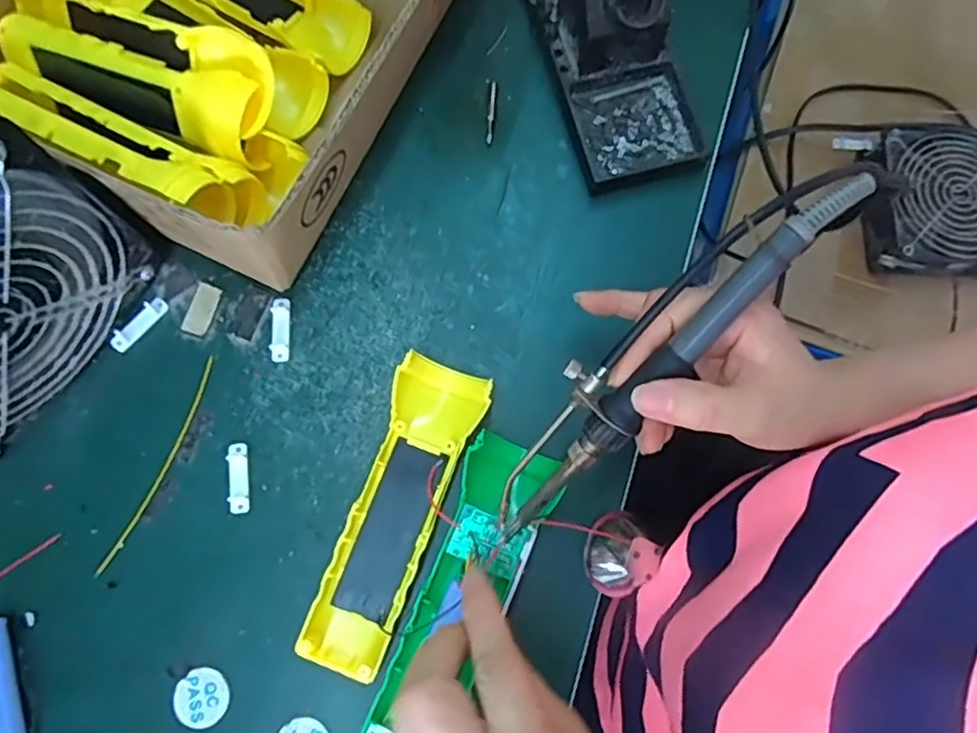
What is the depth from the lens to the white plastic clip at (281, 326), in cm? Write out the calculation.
Edge pixels: (280, 297), (279, 363)
Real span across the line of sight ~ 3.8 cm
Span in the image = sqrt((280 - 279)**2 + (363 - 297)**2) = 66 px
Focal length ~ 660 px
Depth = focal length * real span / span in the image = 660 * 3.8 / 66 = 38.0 cm
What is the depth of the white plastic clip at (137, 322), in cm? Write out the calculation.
Edge pixels: (113, 348), (163, 300)
Real span across the line of sight ~ 4.0 cm
Span in the image = sqrt((163 - 113)**2 + (348 - 300)**2) = 69 px
Depth = focal length * real span / span in the image = 660 * 4.0 / 69 = 38.3 cm
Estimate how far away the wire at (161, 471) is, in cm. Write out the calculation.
Edge pixels: (214, 358), (100, 575)
Real span across the line of sight ~ 13.4 cm
Span in the image = sqrt((214 - 100)**2 + (575 - 358)**2) = 245 px
Depth = focal length * real span / span in the image = 660 * 13.4 / 245 = 36.1 cm
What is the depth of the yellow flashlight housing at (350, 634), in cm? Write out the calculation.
Edge pixels: (451, 368), (337, 672)
Real span across the line of sight ~ 17.2 cm
Span in the image = sqrt((451 - 337)**2 + (672 - 368)**2) = 325 px
Depth = focal length * real span / span in the image = 660 * 17.2 / 325 = 34.9 cm
